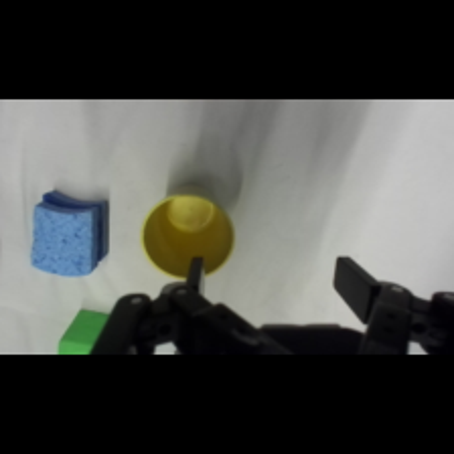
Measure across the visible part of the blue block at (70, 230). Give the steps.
Actual size ≈ 7.9 cm
Edges: (68, 274), (72, 197)
Apparent size = sqrt((72 - 68)^2 + (274 - 197)^2) = 77 px
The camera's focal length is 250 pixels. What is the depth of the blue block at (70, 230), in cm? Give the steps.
Depth = focal length * actual size / apparent size = 250 * 7.9 / 77 = 25.6 cm
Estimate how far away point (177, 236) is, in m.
0.27
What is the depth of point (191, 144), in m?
0.25
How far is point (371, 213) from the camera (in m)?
0.30
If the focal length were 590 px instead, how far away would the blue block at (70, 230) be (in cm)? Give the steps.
Depth = focal length * actual size / apparent size = 590 * 7.9 / 77 = 60.5 cm
